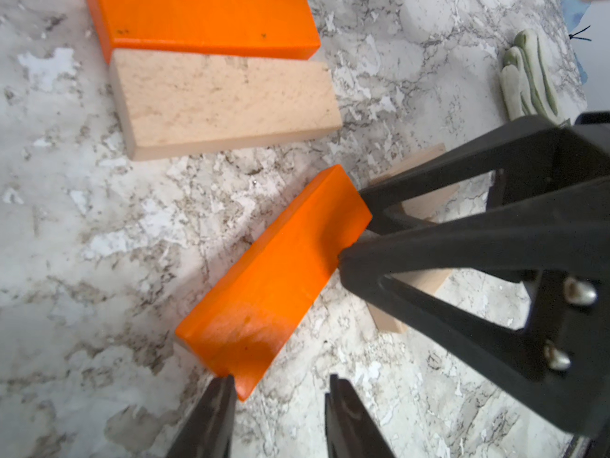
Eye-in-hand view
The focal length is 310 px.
**Teleop here — fingers closer to the loose orange bar near [274, 267] or the tan bar near [227, 105]?**
the loose orange bar

